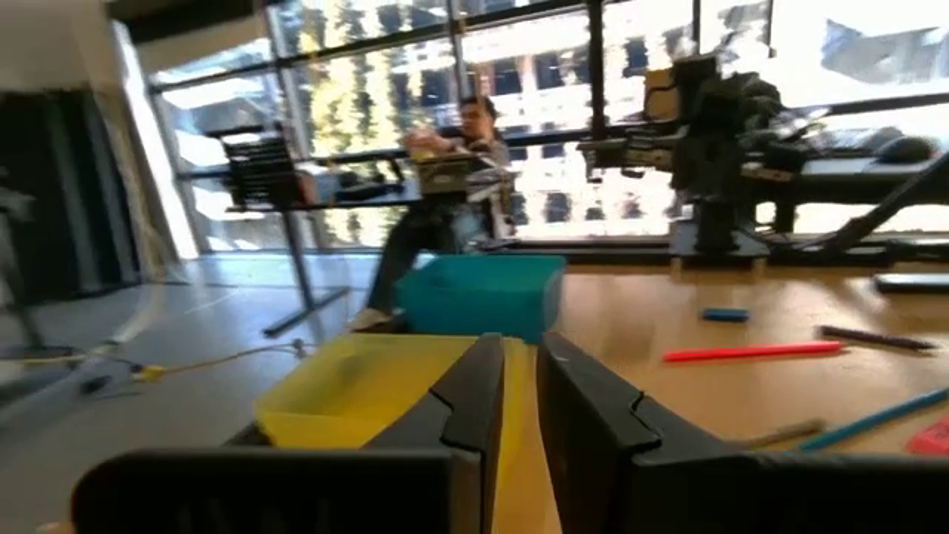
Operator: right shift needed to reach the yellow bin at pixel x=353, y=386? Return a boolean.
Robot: false
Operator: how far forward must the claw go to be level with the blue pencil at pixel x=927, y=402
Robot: around 21.8 centimeters
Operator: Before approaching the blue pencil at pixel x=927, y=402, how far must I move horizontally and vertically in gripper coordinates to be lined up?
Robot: right by 33.8 centimeters, down by 16.6 centimeters
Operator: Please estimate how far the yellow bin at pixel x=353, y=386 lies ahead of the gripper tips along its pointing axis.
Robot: around 30.0 centimeters
